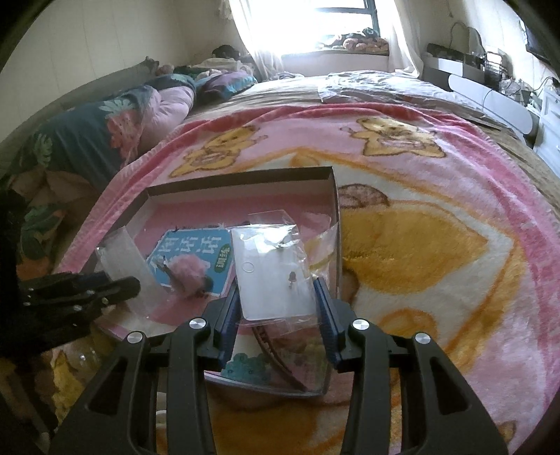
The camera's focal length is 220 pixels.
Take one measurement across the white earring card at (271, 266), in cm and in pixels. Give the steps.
Actual size: about 4.0 cm
Opposite edges: (236, 273), (307, 260)
Size in pixels = sqrt((307 - 236)^2 + (273 - 260)^2) = 72 px
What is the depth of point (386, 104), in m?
0.447
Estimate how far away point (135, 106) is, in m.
0.445
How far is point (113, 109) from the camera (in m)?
0.392
